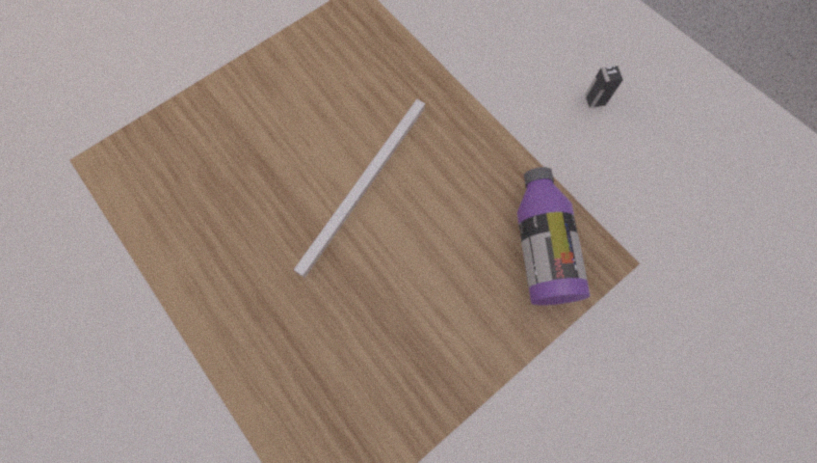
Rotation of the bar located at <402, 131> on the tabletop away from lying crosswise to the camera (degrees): 58 degrees
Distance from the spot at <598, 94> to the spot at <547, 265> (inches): 9 inches
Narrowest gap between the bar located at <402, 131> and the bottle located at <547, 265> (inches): 6 inches
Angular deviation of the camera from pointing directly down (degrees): 19 degrees
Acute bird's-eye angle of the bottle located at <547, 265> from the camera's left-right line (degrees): 86 degrees
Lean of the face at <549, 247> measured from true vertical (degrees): 69 degrees
